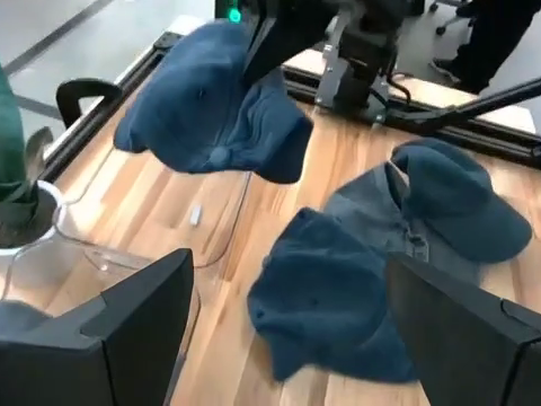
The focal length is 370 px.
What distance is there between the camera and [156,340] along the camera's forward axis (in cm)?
7.6

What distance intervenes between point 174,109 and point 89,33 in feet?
8.331

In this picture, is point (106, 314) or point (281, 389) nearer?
point (106, 314)

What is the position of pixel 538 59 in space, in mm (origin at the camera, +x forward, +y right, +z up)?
(2662, 1934, 1039)

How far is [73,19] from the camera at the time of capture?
2433mm

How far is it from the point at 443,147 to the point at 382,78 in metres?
0.224

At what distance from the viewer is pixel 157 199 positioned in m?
0.505

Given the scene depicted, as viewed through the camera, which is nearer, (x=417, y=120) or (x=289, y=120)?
(x=289, y=120)

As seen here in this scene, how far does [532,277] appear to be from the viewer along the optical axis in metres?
0.508

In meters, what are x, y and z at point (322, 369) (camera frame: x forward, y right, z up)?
(0.395, 0.057, -0.181)

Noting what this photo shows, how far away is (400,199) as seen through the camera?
19.84 inches

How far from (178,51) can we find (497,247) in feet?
1.523

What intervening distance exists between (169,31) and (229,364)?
0.660 m

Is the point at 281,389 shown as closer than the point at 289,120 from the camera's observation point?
No

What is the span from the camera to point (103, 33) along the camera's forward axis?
2.365 metres

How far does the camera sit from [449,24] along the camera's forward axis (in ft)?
9.873

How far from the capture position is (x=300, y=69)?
73.8 centimetres
